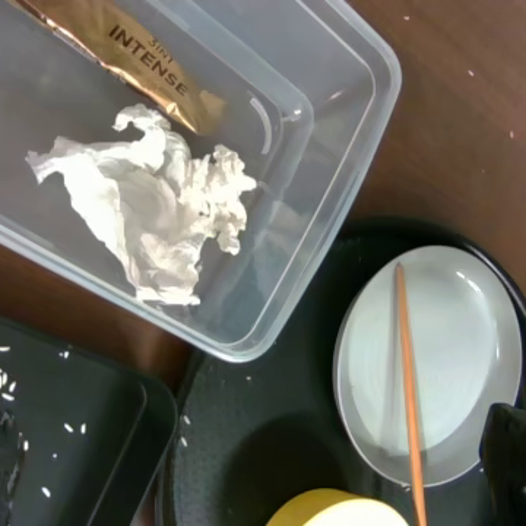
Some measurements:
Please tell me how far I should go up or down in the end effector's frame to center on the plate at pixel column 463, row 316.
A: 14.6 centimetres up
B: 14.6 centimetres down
B
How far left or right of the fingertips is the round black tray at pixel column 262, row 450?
0.5 centimetres to the right
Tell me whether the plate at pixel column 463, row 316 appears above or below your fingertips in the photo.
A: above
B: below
A
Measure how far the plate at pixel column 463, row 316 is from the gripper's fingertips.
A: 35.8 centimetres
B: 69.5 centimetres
A
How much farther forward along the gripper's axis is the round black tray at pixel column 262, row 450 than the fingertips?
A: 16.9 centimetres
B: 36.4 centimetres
A
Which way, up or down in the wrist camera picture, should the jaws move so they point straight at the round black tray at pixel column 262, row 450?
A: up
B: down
B
